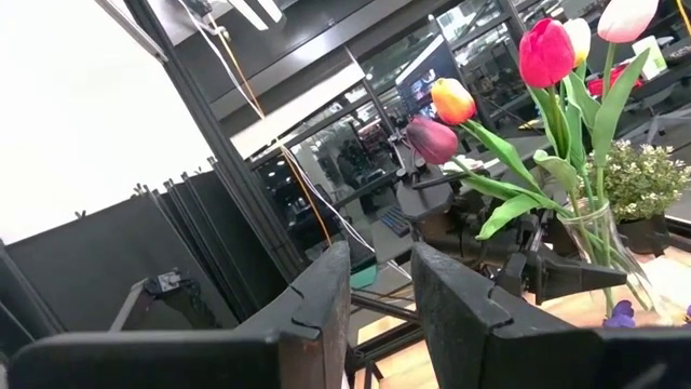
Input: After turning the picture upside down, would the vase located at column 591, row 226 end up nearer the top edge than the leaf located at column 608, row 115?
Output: Yes.
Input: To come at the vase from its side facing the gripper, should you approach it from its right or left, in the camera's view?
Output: Left.
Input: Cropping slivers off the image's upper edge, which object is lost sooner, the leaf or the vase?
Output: The leaf.
